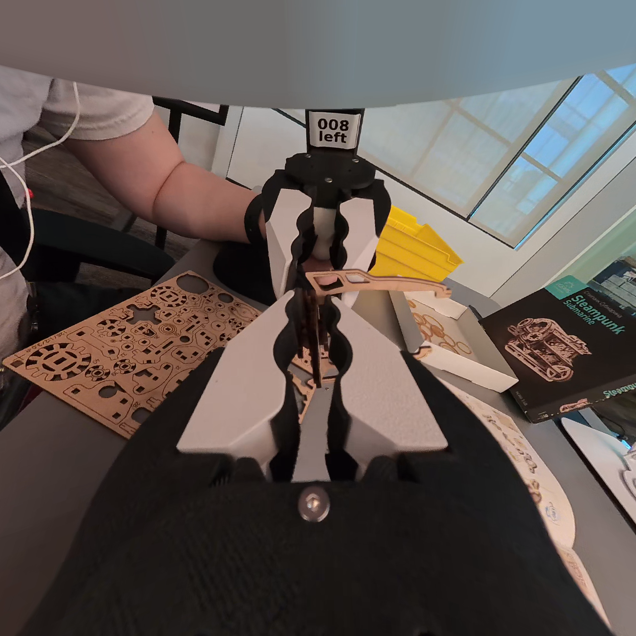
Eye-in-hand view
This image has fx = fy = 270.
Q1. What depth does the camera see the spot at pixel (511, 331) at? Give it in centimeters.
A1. 44.6 centimetres

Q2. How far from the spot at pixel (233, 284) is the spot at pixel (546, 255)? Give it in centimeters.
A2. 370.1 centimetres

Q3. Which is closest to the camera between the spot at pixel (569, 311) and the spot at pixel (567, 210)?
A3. the spot at pixel (569, 311)

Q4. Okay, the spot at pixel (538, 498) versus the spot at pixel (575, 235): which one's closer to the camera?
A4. the spot at pixel (538, 498)

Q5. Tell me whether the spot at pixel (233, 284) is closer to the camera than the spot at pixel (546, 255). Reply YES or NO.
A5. YES

